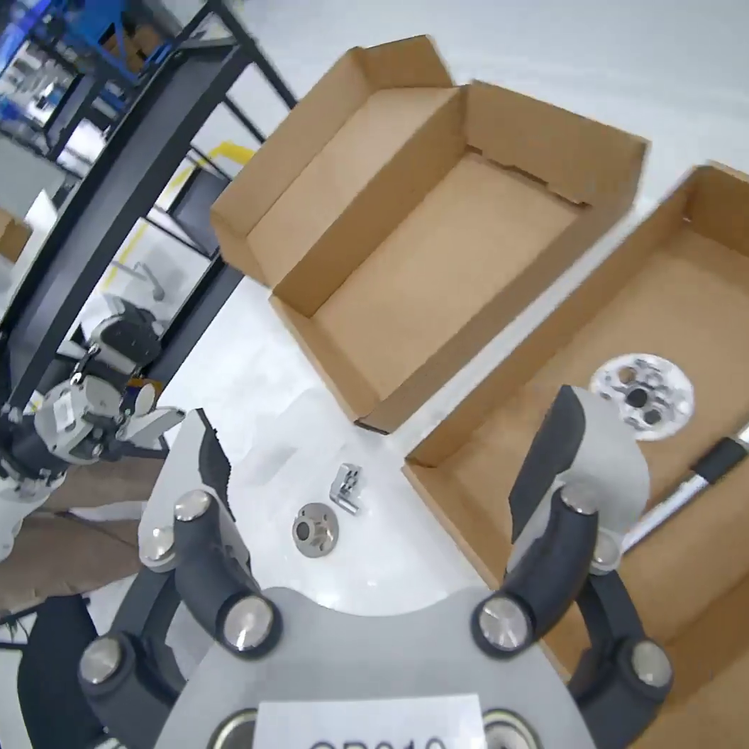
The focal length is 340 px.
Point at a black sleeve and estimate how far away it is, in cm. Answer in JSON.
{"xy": [720, 461], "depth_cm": 22.9}
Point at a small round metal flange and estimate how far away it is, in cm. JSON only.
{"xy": [311, 530], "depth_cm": 35.3}
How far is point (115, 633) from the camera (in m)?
0.063
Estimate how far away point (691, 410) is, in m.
0.243
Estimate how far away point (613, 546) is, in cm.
7.7
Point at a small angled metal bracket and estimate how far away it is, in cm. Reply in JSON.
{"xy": [348, 489], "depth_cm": 35.8}
